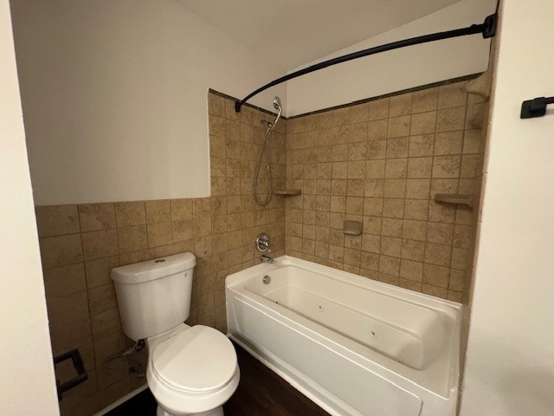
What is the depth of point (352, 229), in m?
1.776
